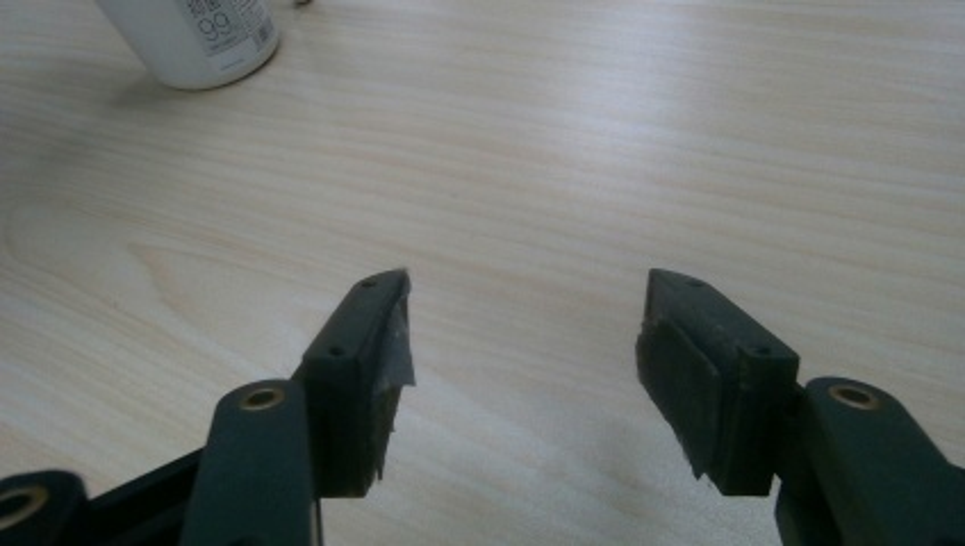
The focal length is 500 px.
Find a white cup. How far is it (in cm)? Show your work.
Pixel: (203, 39)
Opposite edges: (130, 44), (276, 44)
Apparent size = 276 - 130 = 146 px
True size ≈ 6.7 cm
Depth = focal length × true size / apparent size = 500 × 6.7 / 146 = 22.9 cm
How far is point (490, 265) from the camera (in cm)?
16.9
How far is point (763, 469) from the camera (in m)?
0.073
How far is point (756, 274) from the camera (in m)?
0.154
